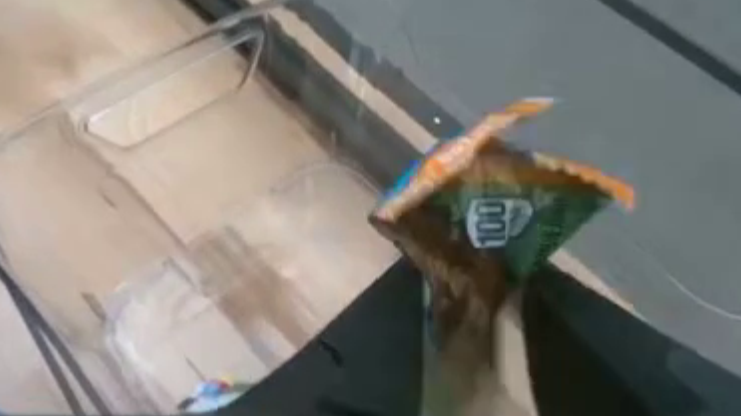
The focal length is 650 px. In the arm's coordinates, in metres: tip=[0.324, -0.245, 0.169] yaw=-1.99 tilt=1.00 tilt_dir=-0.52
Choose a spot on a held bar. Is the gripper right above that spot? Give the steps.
Held bar: pixel (500, 209)
Where the gripper would land: (474, 283)
Error right in the image ≈ -0.001 m
Error up in the image ≈ 0.003 m
Image right, in the arm's axes = (cos(yaw), sin(yaw)) = (cos(-1.99), sin(-1.99)) = (-0.407, -0.913)
Image up, in the arm's axes = (-sin(yaw), cos(yaw)) = (0.913, -0.407)
Move = error right × image right + error up × image up = -0.001 × (-0.407, -0.913) + 0.003 × (0.913, -0.407) = (0.003, 0.000) m
New position = tip + move = (0.324, -0.245) + (0.003, 0.000) = (0.327, -0.245) m
Distance to move = √(0.003² + 0.000²) = 0.003 m
Lined up (within 0.02 m)? 0.003 < 0.02, so yes
